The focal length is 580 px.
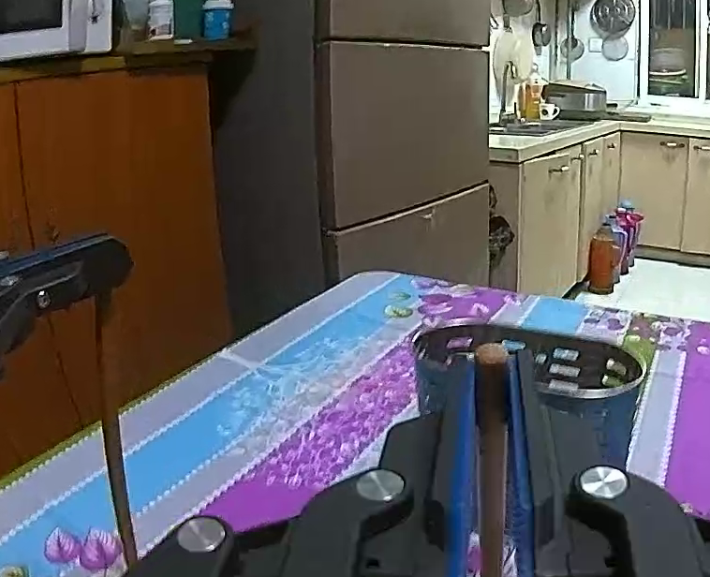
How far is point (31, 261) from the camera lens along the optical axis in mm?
177

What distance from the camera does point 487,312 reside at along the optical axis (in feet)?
2.443

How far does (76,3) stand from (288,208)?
1.876 ft

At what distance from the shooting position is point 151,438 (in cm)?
53.1

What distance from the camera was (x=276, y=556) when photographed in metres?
0.076

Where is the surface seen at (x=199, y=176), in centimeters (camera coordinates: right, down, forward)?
(-31.5, -21.1, 109.7)

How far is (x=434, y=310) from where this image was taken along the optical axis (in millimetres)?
768

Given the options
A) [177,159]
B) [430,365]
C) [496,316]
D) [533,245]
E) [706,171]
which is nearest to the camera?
[430,365]

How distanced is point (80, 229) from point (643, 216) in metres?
2.881

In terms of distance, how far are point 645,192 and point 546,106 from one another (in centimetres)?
73.5

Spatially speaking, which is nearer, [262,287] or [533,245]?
[262,287]

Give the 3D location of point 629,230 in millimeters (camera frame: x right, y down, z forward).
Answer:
(1392, -284, 2683)

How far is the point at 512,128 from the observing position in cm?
241.4

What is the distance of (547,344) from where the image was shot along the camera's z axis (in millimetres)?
383

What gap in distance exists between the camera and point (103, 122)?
906mm

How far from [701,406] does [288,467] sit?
396 mm

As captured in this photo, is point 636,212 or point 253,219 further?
point 636,212

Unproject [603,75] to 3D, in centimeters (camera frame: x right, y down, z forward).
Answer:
(149.6, -131.7, 312.5)

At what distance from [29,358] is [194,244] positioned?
1.338 ft

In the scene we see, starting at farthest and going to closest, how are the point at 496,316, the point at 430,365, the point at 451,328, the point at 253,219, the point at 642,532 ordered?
the point at 253,219 → the point at 496,316 → the point at 451,328 → the point at 430,365 → the point at 642,532

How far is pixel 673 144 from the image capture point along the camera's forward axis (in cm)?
266.4

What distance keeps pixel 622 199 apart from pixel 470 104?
201.7cm

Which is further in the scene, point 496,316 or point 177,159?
point 177,159
